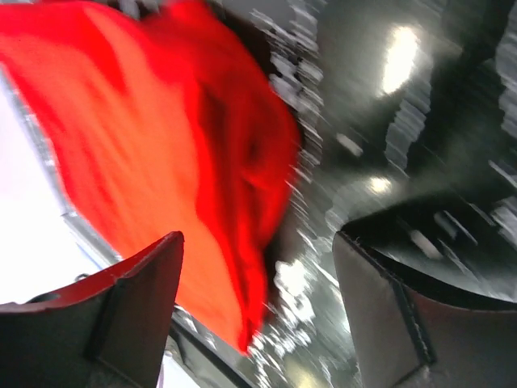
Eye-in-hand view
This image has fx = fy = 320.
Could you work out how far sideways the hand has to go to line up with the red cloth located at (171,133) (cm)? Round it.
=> left: 4
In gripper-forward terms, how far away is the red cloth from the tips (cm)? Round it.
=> 4
